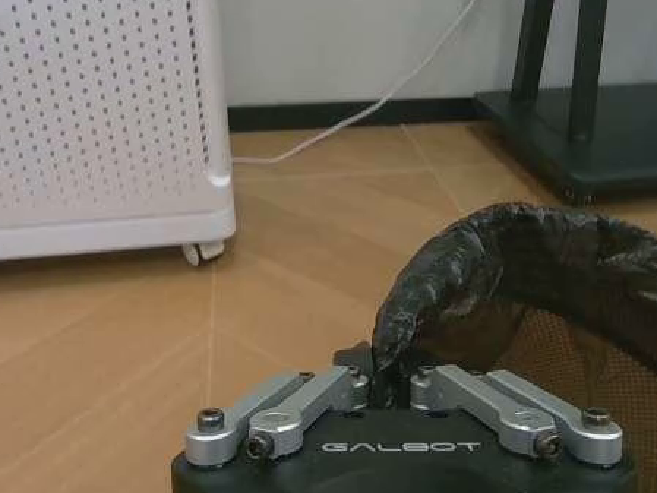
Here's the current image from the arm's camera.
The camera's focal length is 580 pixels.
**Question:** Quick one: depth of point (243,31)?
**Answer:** 1.136 m or so.

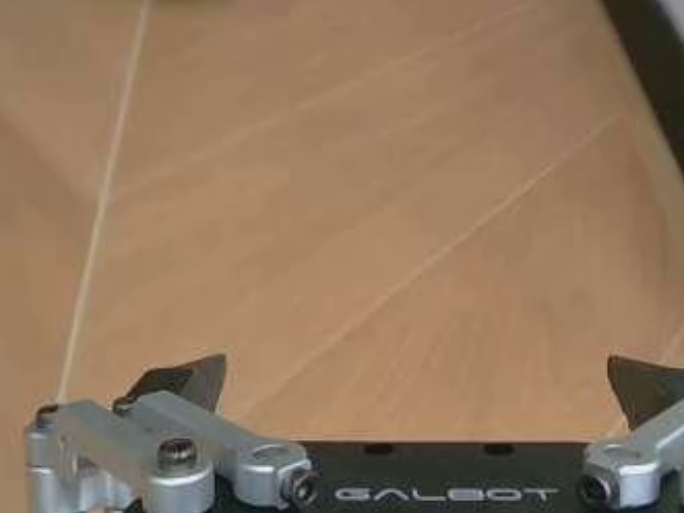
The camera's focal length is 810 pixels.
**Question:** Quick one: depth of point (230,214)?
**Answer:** 0.473 m or so.

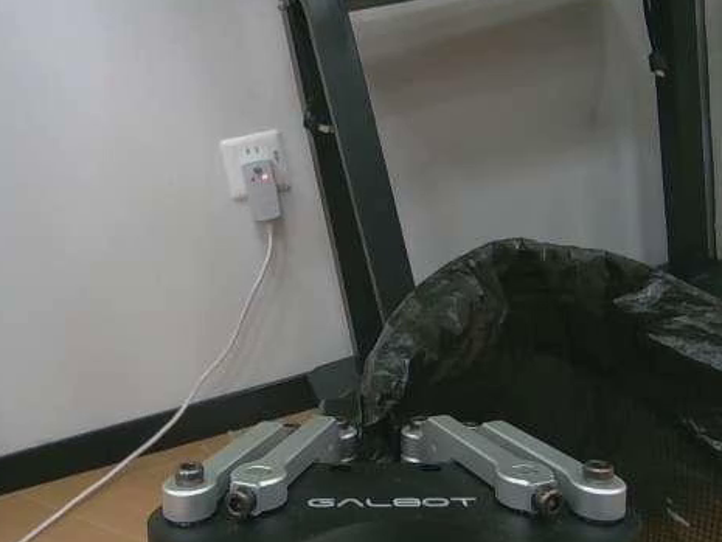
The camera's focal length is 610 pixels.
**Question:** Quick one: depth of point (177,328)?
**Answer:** 0.898 m or so.

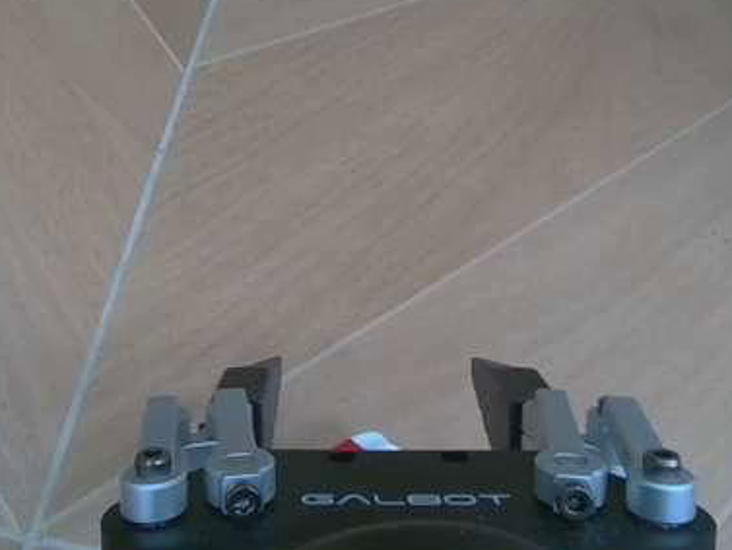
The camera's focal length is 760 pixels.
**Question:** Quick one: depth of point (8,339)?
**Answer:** 0.252 m or so.

